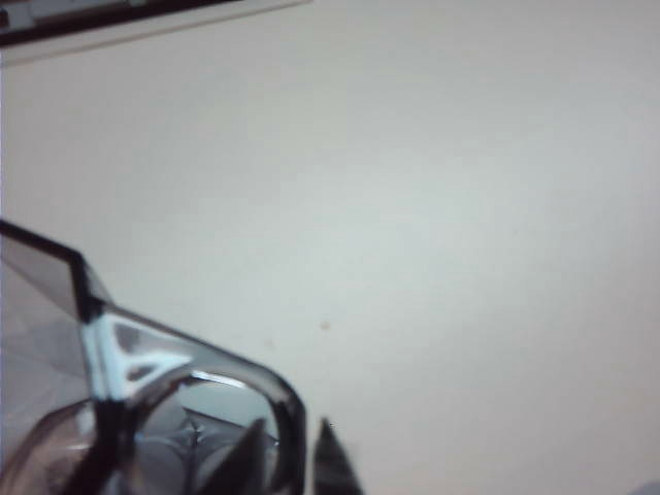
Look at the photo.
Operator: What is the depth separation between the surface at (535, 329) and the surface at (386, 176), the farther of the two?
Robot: 3.6 cm
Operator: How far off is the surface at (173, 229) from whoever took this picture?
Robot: 20.2 cm
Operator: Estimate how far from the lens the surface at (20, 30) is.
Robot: 26.6 cm
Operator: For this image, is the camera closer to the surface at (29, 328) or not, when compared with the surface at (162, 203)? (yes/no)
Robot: yes
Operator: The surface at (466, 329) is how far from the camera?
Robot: 18.6 cm
